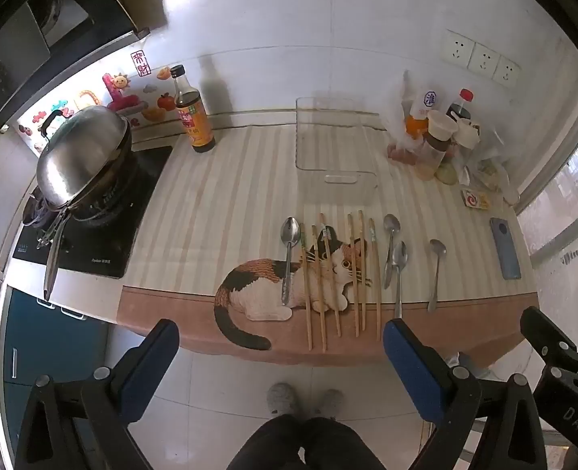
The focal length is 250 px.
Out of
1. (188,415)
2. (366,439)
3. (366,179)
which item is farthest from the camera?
(188,415)

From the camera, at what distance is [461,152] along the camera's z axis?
1.517 ft

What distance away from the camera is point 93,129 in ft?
1.26

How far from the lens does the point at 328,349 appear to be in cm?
37.1

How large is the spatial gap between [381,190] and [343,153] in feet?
0.45

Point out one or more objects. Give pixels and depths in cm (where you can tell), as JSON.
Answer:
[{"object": "clear plastic bin", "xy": [331, 144]}, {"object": "steel wok", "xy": [81, 160], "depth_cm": 36.9}, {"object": "sauce bottle", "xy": [192, 112], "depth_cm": 49.3}, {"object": "striped cat-print counter mat", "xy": [206, 224], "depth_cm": 49.5}]

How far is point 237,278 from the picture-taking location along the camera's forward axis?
17.18 inches

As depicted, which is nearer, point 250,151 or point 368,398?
point 250,151

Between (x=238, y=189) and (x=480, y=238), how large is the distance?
58.1 centimetres

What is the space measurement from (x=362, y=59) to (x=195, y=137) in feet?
1.50

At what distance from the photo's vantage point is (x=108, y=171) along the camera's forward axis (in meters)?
0.42

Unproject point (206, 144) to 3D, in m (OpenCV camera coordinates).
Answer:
(-0.214, -0.239, 0.589)

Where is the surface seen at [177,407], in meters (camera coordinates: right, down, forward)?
(-0.569, 0.879, 0.939)

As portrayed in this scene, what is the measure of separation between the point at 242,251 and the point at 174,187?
0.852 ft

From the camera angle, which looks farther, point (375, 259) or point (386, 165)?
point (386, 165)

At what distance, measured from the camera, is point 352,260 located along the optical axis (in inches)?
17.43

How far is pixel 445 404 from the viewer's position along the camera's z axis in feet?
0.17

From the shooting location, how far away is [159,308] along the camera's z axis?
1.343ft
